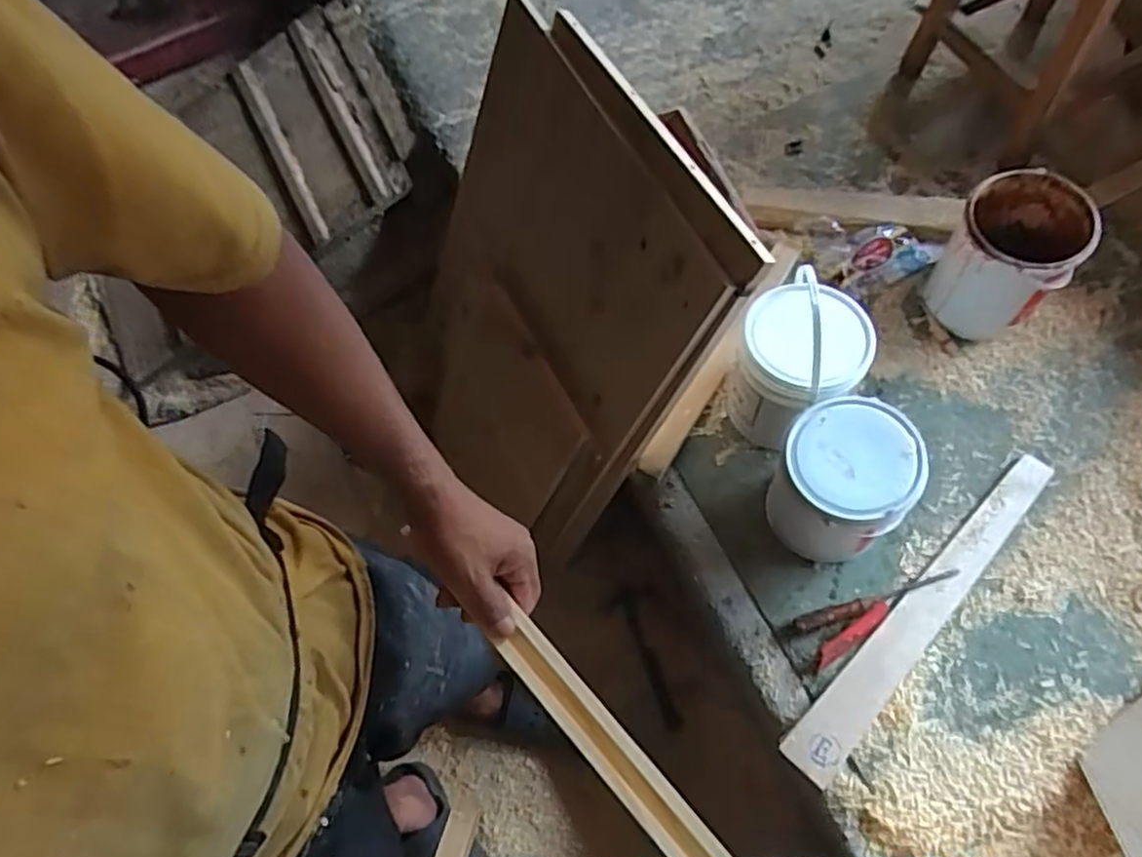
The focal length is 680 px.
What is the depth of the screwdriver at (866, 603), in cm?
99.7
